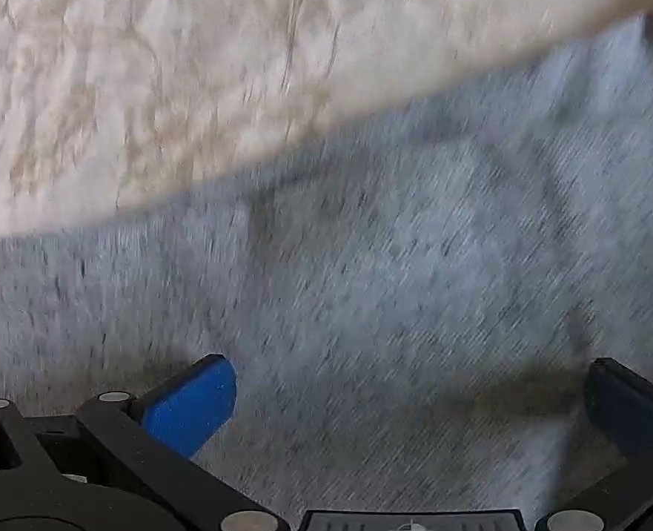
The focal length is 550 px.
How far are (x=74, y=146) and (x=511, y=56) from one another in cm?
17.1

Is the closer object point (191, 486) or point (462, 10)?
point (191, 486)

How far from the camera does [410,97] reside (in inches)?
6.68

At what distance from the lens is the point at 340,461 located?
0.139 m

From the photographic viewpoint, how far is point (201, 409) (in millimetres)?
121

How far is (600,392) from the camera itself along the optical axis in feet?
0.377

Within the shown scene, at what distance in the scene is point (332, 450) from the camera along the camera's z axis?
0.140m

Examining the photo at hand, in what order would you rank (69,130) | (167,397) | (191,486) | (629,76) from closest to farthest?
(191,486) → (167,397) → (629,76) → (69,130)

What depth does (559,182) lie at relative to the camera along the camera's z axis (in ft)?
0.471

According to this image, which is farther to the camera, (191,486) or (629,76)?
(629,76)

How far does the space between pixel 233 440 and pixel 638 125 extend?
0.500 ft

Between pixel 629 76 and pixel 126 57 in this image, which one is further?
pixel 126 57

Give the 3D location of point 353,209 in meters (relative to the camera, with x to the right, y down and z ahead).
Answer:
(0.008, -0.016, 0.156)

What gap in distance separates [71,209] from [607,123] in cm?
19.1

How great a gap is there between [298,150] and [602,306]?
0.339 feet

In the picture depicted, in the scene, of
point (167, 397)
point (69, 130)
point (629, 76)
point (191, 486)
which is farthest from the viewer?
point (69, 130)

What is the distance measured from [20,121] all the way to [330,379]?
0.190 m

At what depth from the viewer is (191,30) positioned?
20.8 cm

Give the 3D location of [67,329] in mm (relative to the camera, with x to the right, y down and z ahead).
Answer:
(-89, 22, 171)

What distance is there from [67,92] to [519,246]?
0.199 meters

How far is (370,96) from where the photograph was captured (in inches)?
6.83

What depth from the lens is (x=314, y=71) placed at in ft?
0.602

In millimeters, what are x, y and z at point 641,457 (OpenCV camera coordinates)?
(46, 30, 69)
